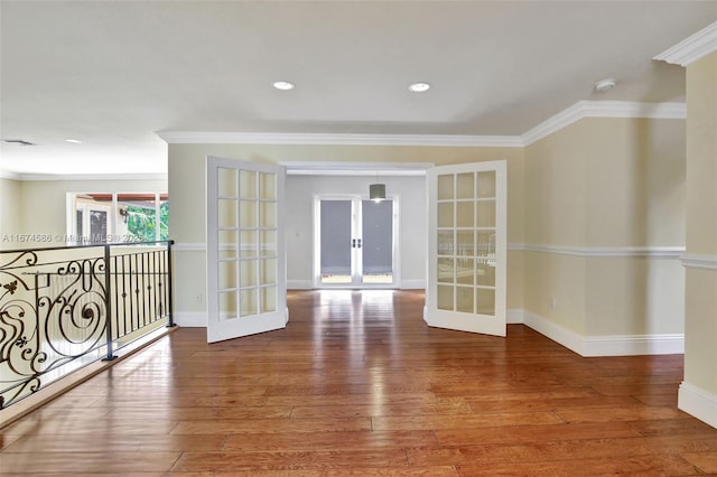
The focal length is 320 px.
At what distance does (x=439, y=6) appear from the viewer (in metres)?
1.70

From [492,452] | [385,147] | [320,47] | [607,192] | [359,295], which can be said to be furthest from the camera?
[359,295]

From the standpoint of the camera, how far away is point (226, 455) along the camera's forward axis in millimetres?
1691

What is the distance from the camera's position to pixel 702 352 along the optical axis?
202cm

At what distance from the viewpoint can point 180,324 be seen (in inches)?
156

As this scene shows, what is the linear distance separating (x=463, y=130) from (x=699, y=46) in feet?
6.48

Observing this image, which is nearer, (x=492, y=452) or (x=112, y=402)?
(x=492, y=452)

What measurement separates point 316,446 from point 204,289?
2.85 metres

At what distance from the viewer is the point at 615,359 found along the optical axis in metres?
2.93

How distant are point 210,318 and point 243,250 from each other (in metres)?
0.84

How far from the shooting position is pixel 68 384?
241cm

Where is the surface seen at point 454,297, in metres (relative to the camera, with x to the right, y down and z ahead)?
(1.16, 0.71, 3.92)

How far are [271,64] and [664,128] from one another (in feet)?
11.6

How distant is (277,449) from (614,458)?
176 cm

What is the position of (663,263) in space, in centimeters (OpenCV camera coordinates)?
(288, 24, 304)

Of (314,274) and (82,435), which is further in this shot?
(314,274)

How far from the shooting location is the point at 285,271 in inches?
157

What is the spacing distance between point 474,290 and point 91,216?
25.1ft

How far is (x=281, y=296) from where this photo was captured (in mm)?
3945

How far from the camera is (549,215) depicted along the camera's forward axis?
356 cm

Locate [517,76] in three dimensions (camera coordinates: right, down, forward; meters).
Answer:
(1.22, -1.24, 2.48)

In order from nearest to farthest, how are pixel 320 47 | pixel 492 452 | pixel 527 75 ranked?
pixel 492 452 → pixel 320 47 → pixel 527 75

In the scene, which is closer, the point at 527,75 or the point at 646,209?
the point at 527,75
